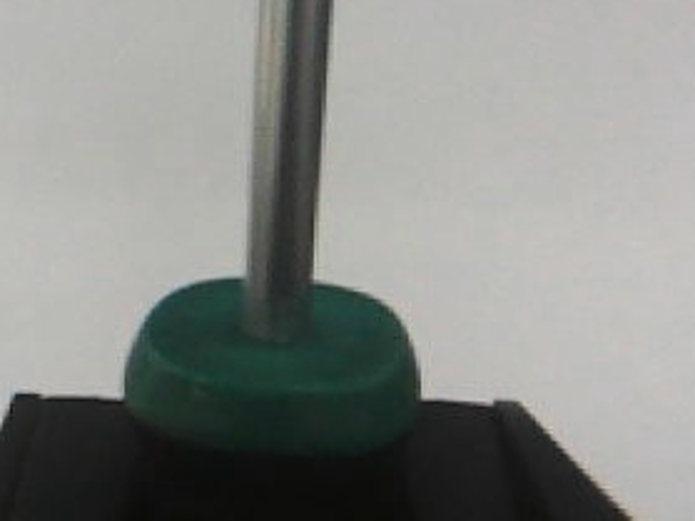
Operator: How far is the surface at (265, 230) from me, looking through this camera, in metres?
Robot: 0.092 metres
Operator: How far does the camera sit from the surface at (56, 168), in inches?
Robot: 24.6 inches
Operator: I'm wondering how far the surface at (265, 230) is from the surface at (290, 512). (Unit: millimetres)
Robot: 21 millimetres
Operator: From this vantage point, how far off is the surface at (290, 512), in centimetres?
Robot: 9.2 centimetres
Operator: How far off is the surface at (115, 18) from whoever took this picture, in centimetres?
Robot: 68.7 centimetres
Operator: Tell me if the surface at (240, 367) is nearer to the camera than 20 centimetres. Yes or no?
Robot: Yes
